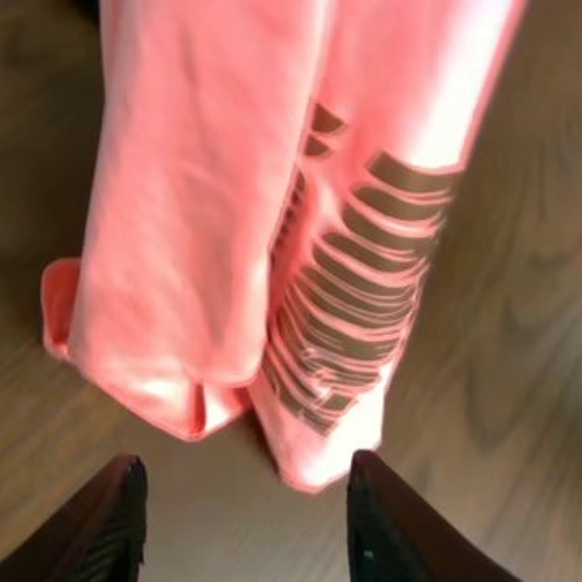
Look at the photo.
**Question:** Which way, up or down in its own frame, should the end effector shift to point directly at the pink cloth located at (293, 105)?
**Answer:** up

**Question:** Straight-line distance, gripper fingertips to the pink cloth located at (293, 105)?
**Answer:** 10.8 centimetres

